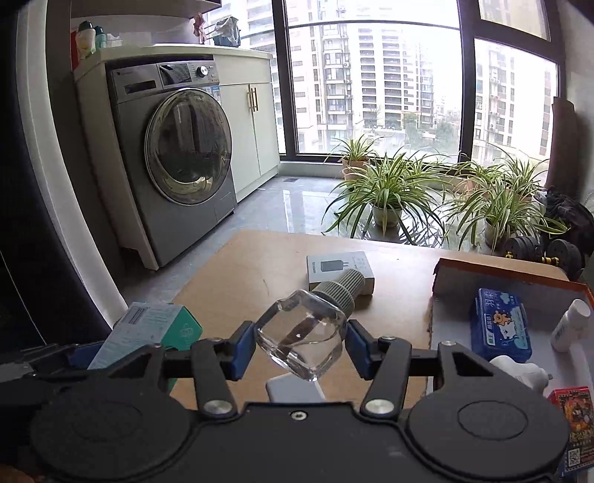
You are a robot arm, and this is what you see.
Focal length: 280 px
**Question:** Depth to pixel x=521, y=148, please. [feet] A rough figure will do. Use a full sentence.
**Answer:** The distance between the camera and pixel x=521, y=148 comes out to 4 ft.

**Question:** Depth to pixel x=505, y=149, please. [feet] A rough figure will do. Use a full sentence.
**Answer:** The distance between the camera and pixel x=505, y=149 comes out to 4 ft.

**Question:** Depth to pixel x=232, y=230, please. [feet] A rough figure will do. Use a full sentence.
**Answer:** The distance between the camera and pixel x=232, y=230 comes out to 4 ft.

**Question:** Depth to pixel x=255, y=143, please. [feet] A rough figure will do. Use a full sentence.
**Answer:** The distance between the camera and pixel x=255, y=143 comes out to 5 ft.

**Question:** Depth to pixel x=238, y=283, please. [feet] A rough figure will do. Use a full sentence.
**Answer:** The distance between the camera and pixel x=238, y=283 comes out to 1 ft.

